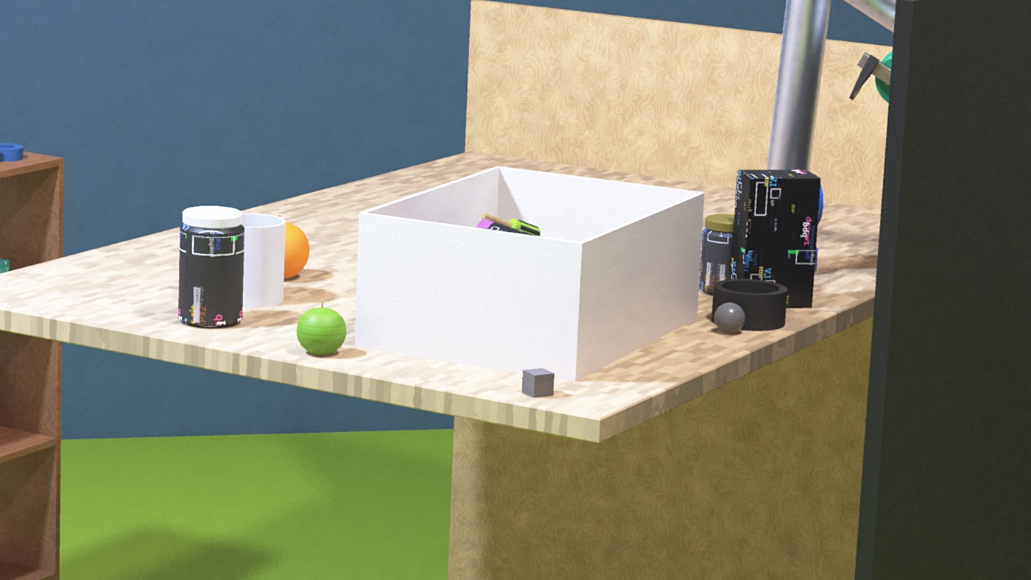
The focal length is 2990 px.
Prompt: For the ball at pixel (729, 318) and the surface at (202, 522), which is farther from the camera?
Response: The surface at (202, 522)

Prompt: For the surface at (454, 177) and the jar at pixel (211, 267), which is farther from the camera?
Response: The surface at (454, 177)

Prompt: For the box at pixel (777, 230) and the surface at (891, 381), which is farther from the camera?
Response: The box at pixel (777, 230)

